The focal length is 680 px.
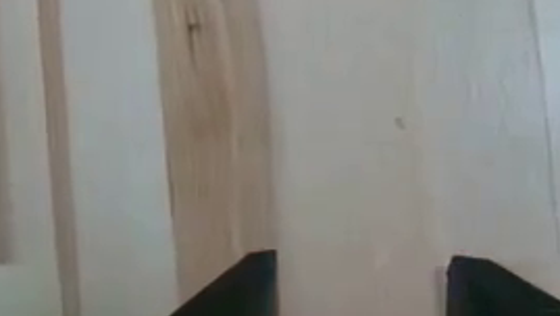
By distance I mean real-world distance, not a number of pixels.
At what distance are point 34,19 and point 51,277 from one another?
95 mm

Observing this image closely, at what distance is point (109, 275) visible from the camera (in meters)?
0.245

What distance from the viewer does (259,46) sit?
9.51 inches

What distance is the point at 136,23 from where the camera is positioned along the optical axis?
24.7cm

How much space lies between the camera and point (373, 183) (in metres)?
0.235

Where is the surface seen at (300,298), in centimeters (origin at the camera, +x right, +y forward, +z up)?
(0.7, 23.6, -4.9)

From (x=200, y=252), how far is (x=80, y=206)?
4.8cm

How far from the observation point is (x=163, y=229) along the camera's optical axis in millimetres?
243

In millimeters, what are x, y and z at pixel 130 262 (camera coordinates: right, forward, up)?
(-54, 244, -38)

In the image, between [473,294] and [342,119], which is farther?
[342,119]

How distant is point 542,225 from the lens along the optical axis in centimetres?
22.7

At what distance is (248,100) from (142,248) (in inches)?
2.57

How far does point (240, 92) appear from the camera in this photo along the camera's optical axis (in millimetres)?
242

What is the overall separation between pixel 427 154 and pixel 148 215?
0.101 meters

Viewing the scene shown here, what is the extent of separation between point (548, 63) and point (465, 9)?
0.034 metres

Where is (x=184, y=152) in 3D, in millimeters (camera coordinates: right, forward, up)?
(-34, 243, 2)

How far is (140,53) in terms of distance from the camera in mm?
247

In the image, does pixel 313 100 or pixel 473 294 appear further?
pixel 313 100

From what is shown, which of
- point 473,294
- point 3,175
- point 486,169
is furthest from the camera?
point 3,175

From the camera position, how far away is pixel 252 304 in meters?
0.084

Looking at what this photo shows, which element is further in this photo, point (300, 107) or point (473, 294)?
point (300, 107)

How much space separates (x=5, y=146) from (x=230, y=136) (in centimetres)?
8.4

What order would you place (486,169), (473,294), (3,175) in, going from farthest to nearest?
(3,175)
(486,169)
(473,294)
